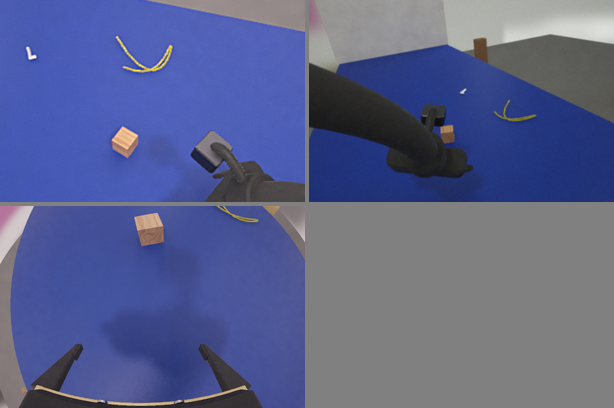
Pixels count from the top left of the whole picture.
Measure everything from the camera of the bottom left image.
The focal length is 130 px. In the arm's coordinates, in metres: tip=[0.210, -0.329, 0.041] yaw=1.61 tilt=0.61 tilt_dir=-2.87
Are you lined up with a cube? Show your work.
Cube: pixel (150, 229)
Spot straight below the gripper: (146, 345)
Gap right in the picture ≈ 0.011 m
Gap up in the picture ≈ 0.141 m
Picture right, in the arm's axes = (cos(yaw), sin(yaw)) = (cos(1.61), sin(1.61)) = (-0.039, 0.999)
Picture up, in the arm's axes = (-sin(yaw), cos(yaw)) = (-0.999, -0.039)
Move = gap right · picture right + gap up · picture up = 0.011 · (-0.039, 0.999) + 0.141 · (-0.999, -0.039) = (-0.141, 0.005) m
Goal = tip + move = (0.210, -0.329) + (-0.141, 0.005) = (0.069, -0.324) m
Distance to move = √((-0.141)² + 0.005²) = 0.141 m
Lined up (within 0.02 m)? 0.141 ≥ 0.02, so no
